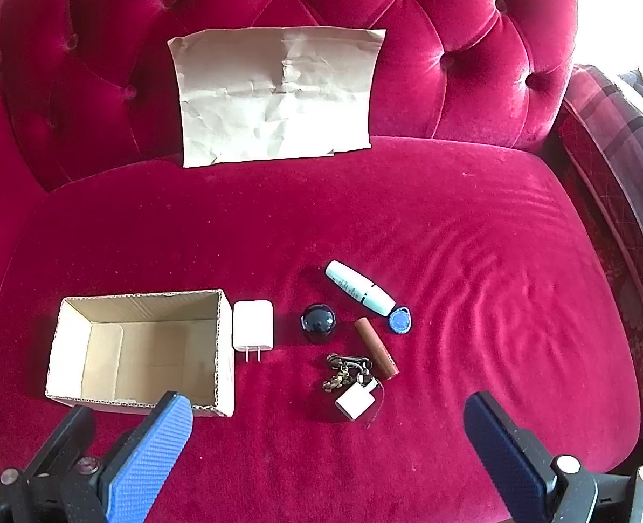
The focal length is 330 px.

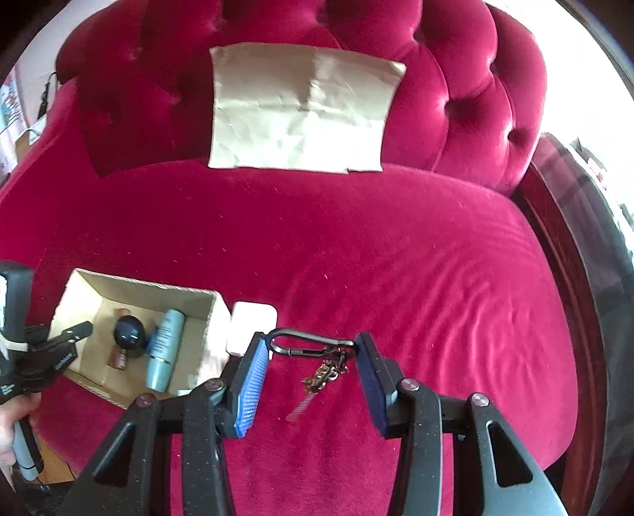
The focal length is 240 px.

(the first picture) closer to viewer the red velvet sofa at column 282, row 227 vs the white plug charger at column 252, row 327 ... the white plug charger
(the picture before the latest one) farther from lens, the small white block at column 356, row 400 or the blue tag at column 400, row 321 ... the blue tag
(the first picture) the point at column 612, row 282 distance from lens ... 576 mm
